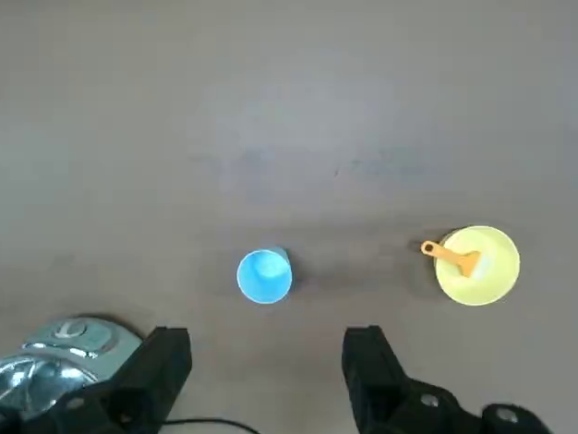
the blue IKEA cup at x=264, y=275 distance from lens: 56 cm.
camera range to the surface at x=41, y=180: 58 cm.
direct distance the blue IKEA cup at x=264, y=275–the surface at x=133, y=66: 38 cm.
